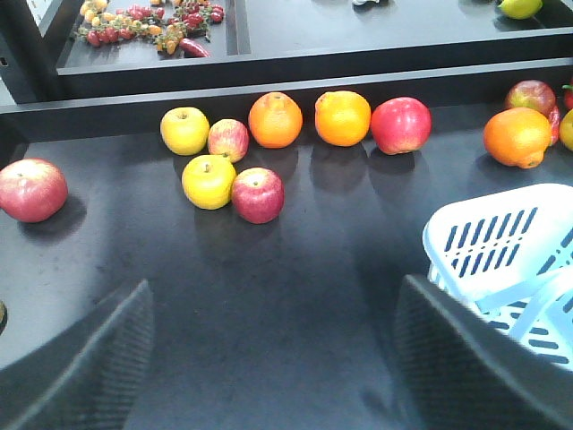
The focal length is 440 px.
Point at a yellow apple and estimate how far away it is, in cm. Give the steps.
Pixel: (208, 176)
Endpoints: (209, 155), (209, 209)
Apparent size = 209 − 155 = 54 px
Actual size ≈ 7.9 cm
Distance from the camera = focal length × actual size / apparent size = 440 × 7.9 / 54 = 64.4 cm
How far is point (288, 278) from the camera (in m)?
0.581
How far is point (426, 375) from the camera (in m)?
0.100
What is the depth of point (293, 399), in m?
0.480
